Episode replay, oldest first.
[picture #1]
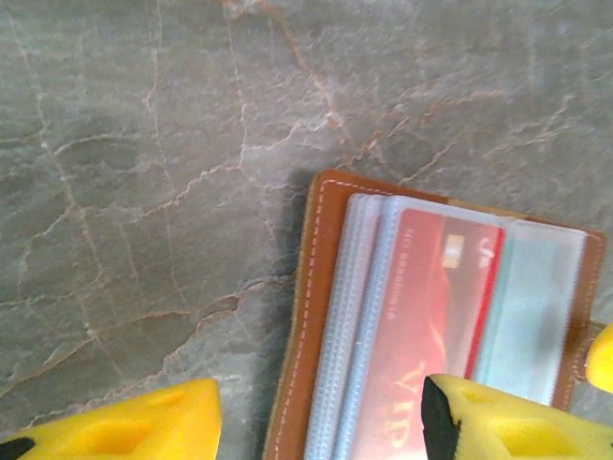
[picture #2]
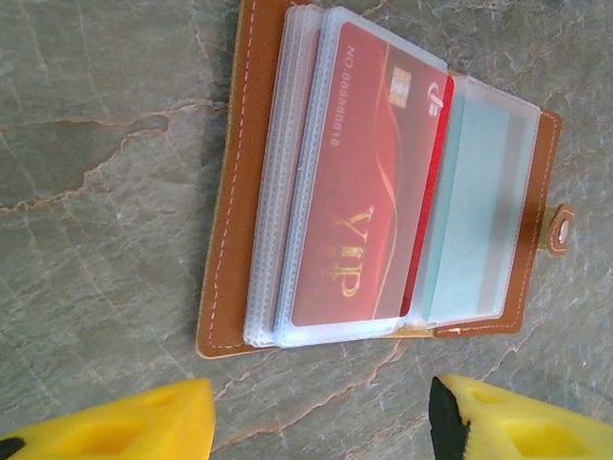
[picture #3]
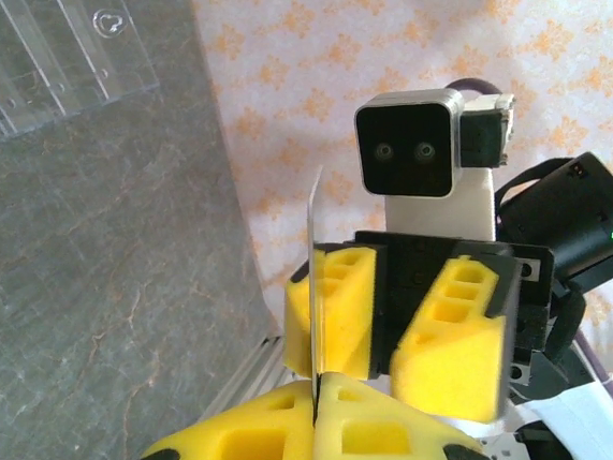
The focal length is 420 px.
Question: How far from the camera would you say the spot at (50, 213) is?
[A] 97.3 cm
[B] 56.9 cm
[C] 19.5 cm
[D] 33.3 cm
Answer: [D] 33.3 cm

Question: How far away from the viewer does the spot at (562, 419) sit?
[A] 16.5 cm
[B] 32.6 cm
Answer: [B] 32.6 cm

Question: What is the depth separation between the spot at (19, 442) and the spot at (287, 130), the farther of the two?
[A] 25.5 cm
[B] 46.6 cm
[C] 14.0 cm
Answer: [B] 46.6 cm

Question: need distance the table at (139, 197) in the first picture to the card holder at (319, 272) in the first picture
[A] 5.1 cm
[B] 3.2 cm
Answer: [A] 5.1 cm

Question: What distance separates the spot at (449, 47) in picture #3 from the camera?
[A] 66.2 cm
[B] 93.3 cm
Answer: [A] 66.2 cm

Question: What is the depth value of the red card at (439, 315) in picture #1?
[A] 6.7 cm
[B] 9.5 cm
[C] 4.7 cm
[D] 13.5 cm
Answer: [D] 13.5 cm

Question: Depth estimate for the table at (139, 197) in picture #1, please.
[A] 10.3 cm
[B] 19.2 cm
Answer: [A] 10.3 cm

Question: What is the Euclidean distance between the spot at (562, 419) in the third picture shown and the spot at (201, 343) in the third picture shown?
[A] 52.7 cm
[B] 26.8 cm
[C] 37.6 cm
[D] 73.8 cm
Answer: [C] 37.6 cm

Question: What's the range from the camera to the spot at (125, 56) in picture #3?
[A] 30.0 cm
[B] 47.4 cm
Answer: [B] 47.4 cm

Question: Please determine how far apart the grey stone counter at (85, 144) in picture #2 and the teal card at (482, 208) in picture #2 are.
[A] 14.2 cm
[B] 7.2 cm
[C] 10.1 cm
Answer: [A] 14.2 cm

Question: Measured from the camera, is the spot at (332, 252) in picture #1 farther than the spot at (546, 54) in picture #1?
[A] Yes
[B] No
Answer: [B] No

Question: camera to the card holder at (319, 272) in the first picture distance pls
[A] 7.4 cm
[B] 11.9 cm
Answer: [B] 11.9 cm

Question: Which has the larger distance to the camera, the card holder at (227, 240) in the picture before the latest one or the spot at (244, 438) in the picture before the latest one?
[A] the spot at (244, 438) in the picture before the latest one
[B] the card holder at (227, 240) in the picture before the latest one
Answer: [A] the spot at (244, 438) in the picture before the latest one

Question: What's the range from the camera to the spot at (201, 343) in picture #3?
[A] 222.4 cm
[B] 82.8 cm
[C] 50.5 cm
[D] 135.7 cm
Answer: [C] 50.5 cm

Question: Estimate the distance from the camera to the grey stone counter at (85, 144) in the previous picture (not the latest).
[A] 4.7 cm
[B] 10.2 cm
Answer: [B] 10.2 cm

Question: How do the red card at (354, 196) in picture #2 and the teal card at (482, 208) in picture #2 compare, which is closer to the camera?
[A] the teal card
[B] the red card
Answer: [B] the red card

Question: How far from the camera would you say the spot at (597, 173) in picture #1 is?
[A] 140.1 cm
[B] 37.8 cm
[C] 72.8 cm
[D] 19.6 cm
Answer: [D] 19.6 cm

